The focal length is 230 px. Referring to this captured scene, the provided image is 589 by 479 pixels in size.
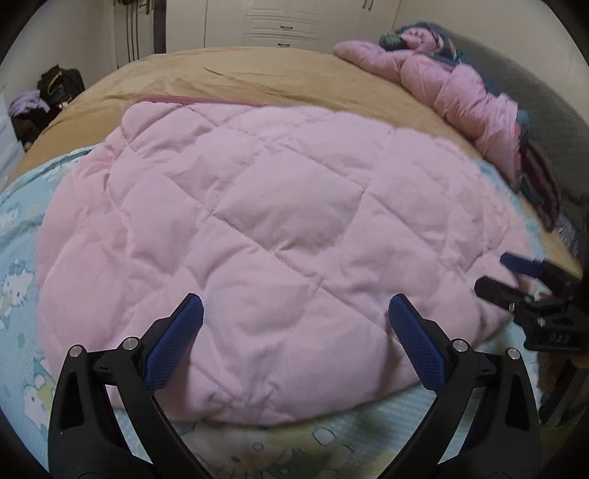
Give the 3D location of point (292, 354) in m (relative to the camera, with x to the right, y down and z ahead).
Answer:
(-0.001, 0.055, 0.095)

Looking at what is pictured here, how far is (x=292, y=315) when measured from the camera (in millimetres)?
104

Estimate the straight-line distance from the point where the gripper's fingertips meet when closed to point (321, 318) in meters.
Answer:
0.030

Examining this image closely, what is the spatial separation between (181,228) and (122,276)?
52mm

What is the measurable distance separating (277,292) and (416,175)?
0.151m

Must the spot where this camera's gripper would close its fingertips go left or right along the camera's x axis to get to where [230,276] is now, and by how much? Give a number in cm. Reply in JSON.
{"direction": "left", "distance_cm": 3.3}

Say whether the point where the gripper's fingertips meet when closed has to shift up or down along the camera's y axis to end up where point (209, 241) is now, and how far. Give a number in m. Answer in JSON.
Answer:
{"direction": "up", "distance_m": 0.031}

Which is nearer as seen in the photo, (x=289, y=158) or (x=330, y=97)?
(x=289, y=158)

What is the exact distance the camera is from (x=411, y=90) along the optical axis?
0.832 metres

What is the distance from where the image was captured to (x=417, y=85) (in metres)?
0.768

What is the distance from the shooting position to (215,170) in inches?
5.83

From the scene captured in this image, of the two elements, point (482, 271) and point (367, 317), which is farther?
point (482, 271)

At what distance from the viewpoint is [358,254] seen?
0.405 ft

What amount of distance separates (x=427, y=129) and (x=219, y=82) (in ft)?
2.014

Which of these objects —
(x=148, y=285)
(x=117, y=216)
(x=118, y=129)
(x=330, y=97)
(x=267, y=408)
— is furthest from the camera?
(x=330, y=97)

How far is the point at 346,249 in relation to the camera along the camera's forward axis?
125mm

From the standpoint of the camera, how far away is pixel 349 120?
0.208 meters

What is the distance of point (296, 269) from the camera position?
0.116 metres

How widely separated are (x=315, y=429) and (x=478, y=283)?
154 millimetres

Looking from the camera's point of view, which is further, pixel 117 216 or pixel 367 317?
pixel 117 216

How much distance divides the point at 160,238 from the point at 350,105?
0.552 metres

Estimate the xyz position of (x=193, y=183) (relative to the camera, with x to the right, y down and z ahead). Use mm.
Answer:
(-71, -36, 144)

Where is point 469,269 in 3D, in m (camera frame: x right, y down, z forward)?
(0.144, 0.029, 0.143)

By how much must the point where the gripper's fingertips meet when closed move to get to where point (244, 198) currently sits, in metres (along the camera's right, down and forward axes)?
(-0.030, -0.057, 0.004)

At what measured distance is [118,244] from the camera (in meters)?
0.122

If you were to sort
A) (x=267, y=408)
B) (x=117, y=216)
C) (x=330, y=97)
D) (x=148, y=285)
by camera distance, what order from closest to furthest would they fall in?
(x=267, y=408) < (x=148, y=285) < (x=117, y=216) < (x=330, y=97)

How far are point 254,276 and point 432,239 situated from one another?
0.404 feet
